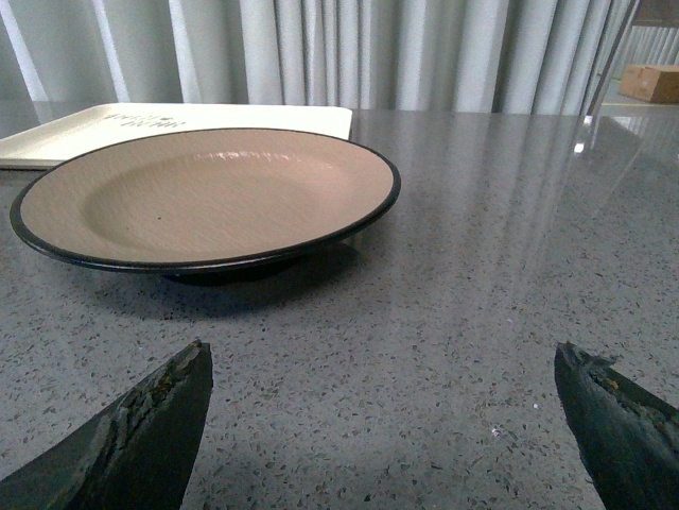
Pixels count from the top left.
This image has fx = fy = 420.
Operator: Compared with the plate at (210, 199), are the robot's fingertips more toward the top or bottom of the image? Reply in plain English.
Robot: The robot's fingertips are nearer the bottom of the image than the plate at (210, 199).
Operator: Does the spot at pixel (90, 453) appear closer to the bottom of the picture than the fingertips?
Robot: Yes.
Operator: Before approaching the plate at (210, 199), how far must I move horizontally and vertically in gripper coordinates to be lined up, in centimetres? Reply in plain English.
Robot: The gripper should go 10.4 centimeters left and 4.7 centimeters down.
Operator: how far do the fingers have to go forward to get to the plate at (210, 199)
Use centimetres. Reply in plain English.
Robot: It's 21.4 centimeters.
